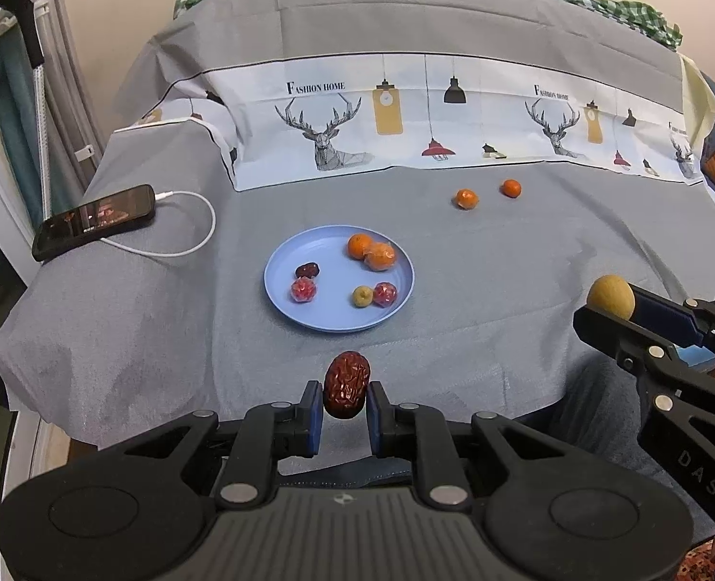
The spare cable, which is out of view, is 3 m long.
Input: Between the wrinkled red date at (x=347, y=384) and the surface at (x=383, y=256), how far is it? Measure in m. Leave out the unit.
Output: 0.358
Input: Camera distance of the wrinkled red date at (x=347, y=384)? Measure in m. Leave out the unit.
Output: 0.148
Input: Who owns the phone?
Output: Can't tell from the photo.
Input: Camera distance of the surface at (x=506, y=367)? Measure in m. Leave out the unit.
Output: 0.401
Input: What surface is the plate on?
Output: It is on a surface covered with grey cloth.
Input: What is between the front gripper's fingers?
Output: A wrinkled, dark red date.
Input: Distance of the surface at (x=427, y=363) from the lens? Measure in m. Leave out the unit.
Output: 0.411
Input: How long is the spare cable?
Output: The spare cable is 3 m long.
